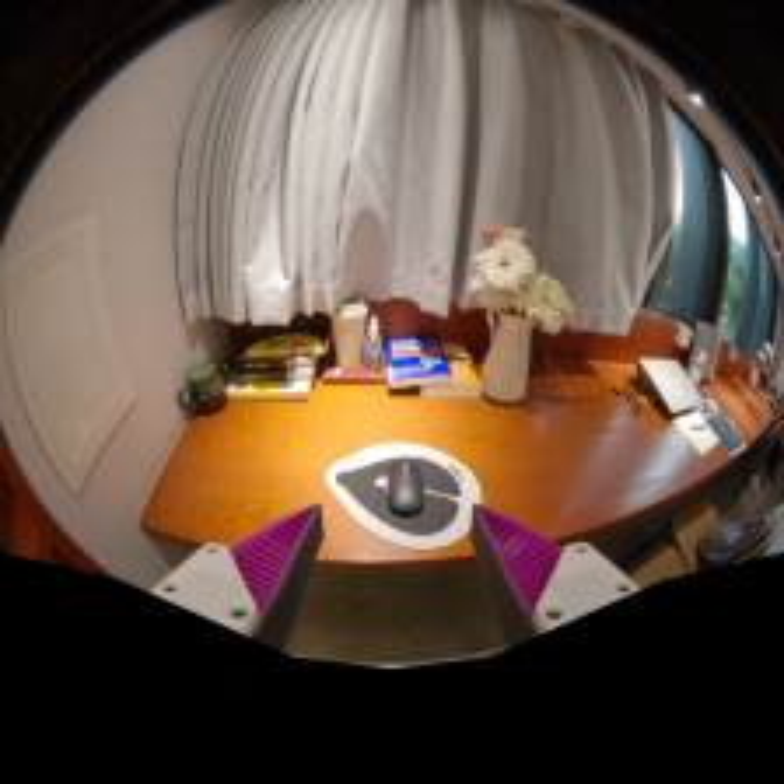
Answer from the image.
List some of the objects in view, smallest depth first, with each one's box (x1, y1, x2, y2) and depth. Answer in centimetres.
1. white router box: [150, 542, 259, 637]; 7.0 cm
2. white router box: [536, 542, 640, 634]; 7.1 cm
3. black computer mouse: [388, 458, 424, 514]; 48.4 cm
4. white and black mouse pad: [326, 444, 483, 550]; 50.8 cm
5. white flower: [472, 238, 536, 290]; 51.9 cm
6. white flower: [514, 273, 574, 332]; 53.1 cm
7. white flower: [480, 287, 514, 312]; 57.5 cm
8. dark green mug: [178, 360, 228, 413]; 58.9 cm
9. white flower vase: [483, 312, 536, 402]; 67.5 cm
10. clear bottle: [364, 315, 382, 371]; 72.2 cm
11. black cable: [532, 332, 606, 402]; 74.5 cm
12. blue book: [385, 332, 452, 388]; 74.5 cm

